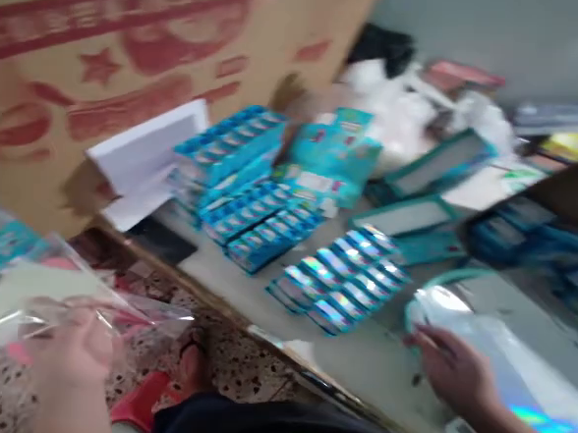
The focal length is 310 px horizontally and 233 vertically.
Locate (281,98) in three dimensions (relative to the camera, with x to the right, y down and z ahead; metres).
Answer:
(-0.028, -0.389, 0.829)

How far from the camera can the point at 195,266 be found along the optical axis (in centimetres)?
64.3

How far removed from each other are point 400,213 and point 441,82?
63.3 cm

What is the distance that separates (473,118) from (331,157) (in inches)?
20.05

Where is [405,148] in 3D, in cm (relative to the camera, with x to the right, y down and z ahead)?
(28.3, -22.2, 88.4)

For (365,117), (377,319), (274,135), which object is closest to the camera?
(274,135)

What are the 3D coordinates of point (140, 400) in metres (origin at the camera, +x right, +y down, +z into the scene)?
(-0.418, 0.690, 0.772)

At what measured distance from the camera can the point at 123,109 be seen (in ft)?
1.55

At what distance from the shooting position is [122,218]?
61.5 cm

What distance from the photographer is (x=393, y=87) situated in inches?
32.67

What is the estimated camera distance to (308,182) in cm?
78.9

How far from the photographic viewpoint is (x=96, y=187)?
21.72 inches

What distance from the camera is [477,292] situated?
0.68 m

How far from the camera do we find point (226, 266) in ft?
2.12

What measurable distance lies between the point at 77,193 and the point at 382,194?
28.26 inches

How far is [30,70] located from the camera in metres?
0.33

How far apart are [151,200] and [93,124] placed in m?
0.23

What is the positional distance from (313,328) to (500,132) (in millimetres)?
925

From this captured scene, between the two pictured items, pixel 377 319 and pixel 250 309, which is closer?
pixel 250 309

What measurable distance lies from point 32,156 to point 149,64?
248mm

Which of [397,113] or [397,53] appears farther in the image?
[397,53]

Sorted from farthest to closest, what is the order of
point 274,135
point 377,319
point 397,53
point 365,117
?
point 397,53, point 365,117, point 377,319, point 274,135

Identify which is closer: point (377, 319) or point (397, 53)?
point (377, 319)
